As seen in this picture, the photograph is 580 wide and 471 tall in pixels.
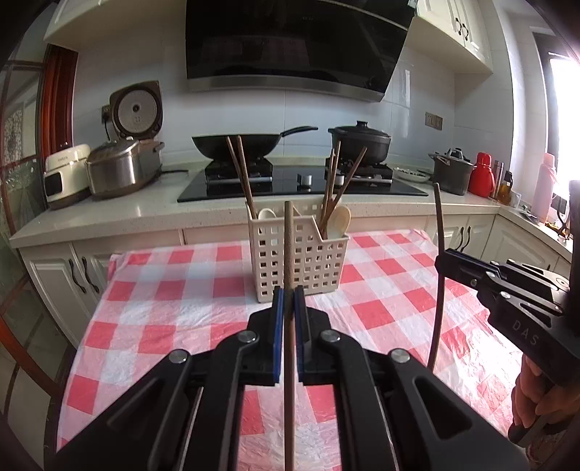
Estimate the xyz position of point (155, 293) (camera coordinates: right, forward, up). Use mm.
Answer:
(-248, 353, -102)

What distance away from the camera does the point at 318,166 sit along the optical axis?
985 millimetres

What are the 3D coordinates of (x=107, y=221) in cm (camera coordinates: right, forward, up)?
(-44.4, 41.3, 4.1)

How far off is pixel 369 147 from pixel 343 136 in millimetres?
99

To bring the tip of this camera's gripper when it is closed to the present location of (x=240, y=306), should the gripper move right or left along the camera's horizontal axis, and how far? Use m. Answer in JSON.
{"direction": "left", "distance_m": 0.080}

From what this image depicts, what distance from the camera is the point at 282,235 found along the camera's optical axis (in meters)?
0.304

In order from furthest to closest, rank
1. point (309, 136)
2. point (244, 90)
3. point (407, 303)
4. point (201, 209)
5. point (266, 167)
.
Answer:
point (309, 136), point (244, 90), point (266, 167), point (201, 209), point (407, 303)

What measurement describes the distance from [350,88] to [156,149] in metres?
0.877

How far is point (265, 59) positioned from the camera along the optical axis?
0.677 m

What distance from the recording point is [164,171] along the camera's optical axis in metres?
0.832

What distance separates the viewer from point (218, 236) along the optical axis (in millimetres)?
518

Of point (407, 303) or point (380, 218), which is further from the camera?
point (380, 218)

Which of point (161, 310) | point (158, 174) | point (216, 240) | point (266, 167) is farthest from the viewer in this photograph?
point (158, 174)

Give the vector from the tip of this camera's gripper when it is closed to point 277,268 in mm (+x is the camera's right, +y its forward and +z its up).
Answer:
(-18, 198, -10)

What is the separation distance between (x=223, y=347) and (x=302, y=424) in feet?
0.656

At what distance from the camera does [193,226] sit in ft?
1.561

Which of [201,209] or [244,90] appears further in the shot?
[244,90]

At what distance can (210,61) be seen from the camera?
0.633m

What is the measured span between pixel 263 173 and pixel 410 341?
61.4cm

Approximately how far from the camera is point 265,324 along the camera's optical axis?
0.086 m

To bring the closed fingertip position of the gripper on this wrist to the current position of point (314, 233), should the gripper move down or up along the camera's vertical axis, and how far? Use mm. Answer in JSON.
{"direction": "up", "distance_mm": 42}

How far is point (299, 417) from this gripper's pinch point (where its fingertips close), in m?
0.171

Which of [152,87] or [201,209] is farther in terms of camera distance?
[152,87]

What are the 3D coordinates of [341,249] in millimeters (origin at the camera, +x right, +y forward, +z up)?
(81, 341, -17)

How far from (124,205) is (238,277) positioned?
0.424 meters

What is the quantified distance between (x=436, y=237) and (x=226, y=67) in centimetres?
105.7

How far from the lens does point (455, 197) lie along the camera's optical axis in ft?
2.421
